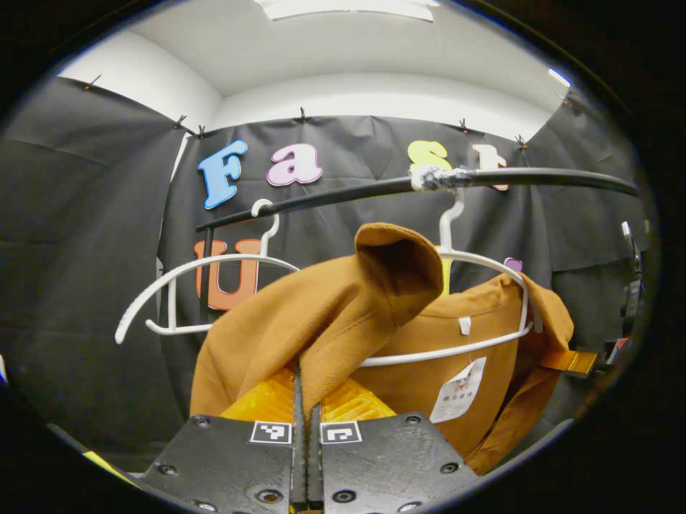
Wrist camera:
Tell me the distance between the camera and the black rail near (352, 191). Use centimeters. About 21cm.
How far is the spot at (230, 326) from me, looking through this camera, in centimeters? The camera is 13cm from the spot at (230, 326).
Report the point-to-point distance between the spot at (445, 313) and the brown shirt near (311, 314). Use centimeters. Estimated: 14cm.
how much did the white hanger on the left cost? Can't tell its price from the photo.
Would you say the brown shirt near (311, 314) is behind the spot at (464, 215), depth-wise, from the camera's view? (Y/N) N.
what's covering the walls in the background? black fabric sheets
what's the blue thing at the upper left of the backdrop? a letter F
